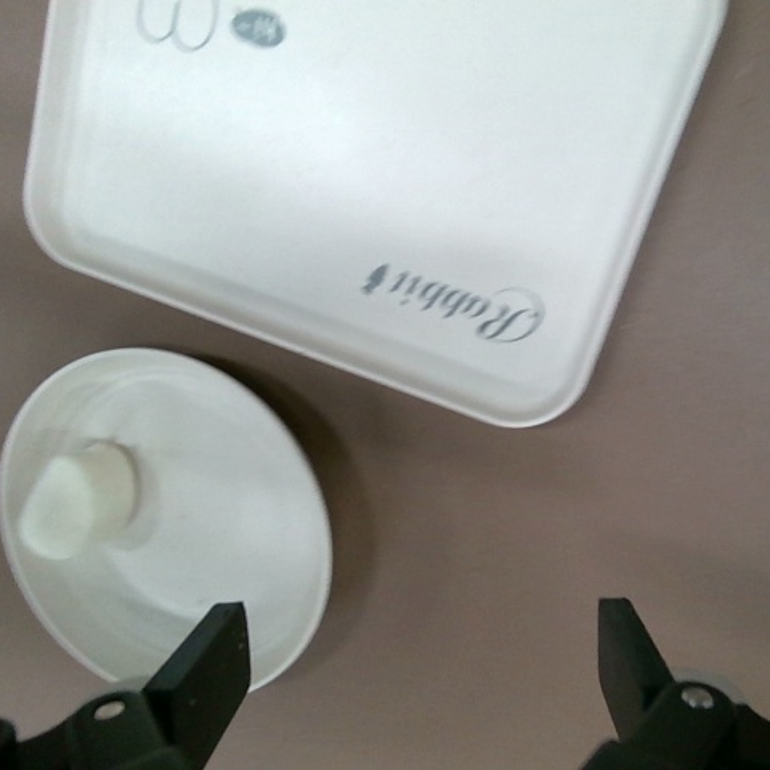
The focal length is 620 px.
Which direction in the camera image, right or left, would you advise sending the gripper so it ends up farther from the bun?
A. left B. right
B. right
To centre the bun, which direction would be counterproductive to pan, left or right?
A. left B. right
B. right
